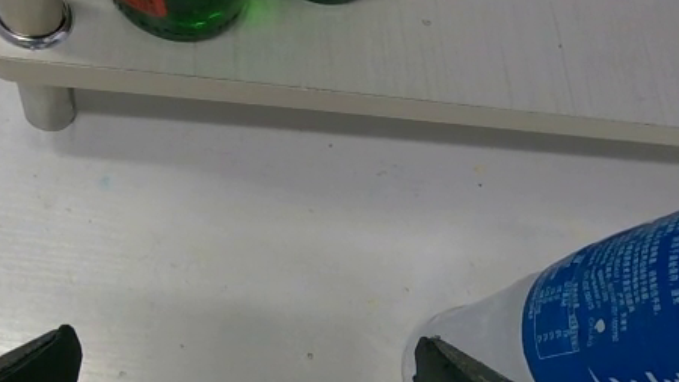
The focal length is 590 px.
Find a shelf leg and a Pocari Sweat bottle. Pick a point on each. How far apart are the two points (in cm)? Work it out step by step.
Shelf leg: pixel (47, 106), depth ~ 27.1 cm
Pocari Sweat bottle: pixel (629, 332), depth ~ 16.5 cm
Difference in the image plane ~ 22.4 cm
Depth difference = 27.1 - 16.5 = 10.6 cm
Distance = sqrt(difference in the image plane**2 + depth difference**2) = sqrt(22.4**2 + 10.6**2) = 24.8 cm
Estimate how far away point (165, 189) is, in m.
0.293
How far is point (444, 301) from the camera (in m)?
0.312
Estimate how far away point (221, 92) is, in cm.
24.9
